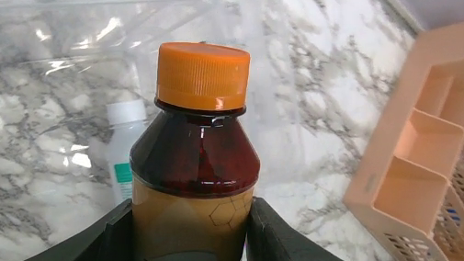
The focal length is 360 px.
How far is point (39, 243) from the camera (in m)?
0.269
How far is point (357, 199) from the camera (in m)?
0.463
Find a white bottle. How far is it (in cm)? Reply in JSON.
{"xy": [127, 115], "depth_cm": 30.4}
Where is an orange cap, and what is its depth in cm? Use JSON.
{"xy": [200, 75], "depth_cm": 10.0}
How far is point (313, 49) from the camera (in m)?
0.435
